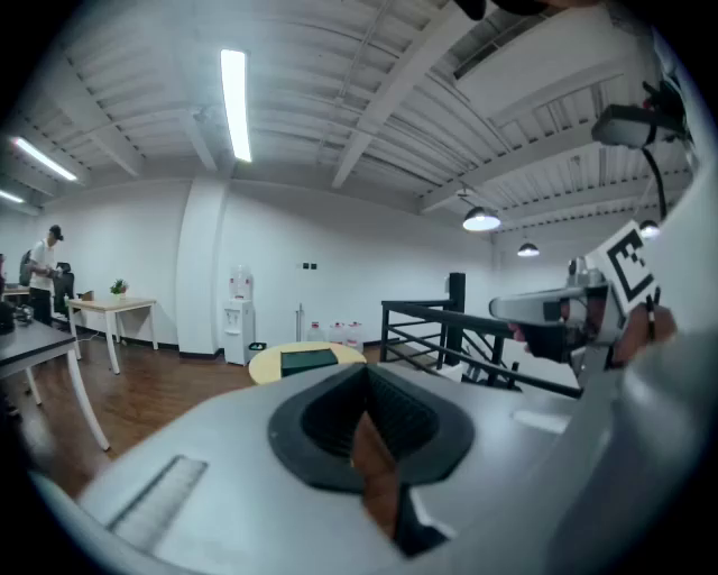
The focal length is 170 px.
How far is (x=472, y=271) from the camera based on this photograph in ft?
12.762

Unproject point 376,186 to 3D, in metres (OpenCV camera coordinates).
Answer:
(0.254, -1.704, 2.598)

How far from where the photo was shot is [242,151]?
1084mm

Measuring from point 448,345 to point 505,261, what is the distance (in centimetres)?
438.6

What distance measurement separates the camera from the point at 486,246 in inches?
165.00

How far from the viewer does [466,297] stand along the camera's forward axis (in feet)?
12.427

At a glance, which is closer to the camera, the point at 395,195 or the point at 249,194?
the point at 249,194

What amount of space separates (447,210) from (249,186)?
3796mm

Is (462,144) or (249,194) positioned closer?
(462,144)

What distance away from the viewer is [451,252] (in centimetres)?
348.5

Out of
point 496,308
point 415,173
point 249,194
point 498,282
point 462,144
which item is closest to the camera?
point 496,308

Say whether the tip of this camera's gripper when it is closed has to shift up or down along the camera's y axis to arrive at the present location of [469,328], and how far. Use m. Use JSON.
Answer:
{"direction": "down", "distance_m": 0.148}

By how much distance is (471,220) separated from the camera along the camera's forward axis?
1.807 meters

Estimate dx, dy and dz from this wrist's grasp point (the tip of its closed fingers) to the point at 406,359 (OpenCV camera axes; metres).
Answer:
(0.310, 0.451, 1.004)

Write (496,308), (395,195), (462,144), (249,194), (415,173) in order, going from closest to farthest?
(496,308) → (462,144) → (249,194) → (415,173) → (395,195)

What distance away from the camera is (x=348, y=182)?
239.8cm

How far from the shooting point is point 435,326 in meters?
3.089

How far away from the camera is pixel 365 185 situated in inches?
98.98

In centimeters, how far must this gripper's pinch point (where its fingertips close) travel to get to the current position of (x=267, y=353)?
89.5

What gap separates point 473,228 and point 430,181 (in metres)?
1.104

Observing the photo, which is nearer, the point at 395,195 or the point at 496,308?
the point at 496,308

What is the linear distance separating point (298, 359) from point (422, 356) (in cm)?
170.2

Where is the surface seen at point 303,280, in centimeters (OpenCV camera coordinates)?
(-80.4, -11.0, 228.1)

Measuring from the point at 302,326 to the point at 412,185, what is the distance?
9.408 ft

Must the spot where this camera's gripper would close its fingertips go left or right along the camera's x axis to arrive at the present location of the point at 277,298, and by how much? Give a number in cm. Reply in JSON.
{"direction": "left", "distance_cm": 113.6}

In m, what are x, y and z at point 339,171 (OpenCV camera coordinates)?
(-0.281, -1.501, 1.913)

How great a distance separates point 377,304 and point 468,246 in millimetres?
2944
